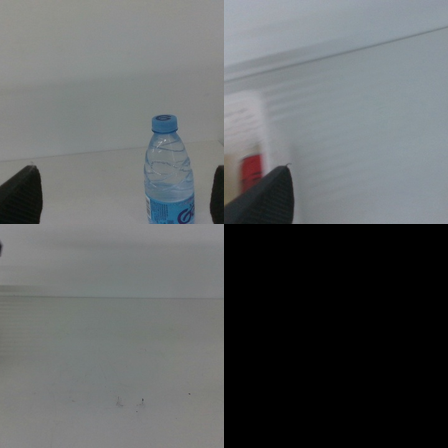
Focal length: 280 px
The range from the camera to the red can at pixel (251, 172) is 387 mm.
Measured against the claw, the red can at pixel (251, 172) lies left.
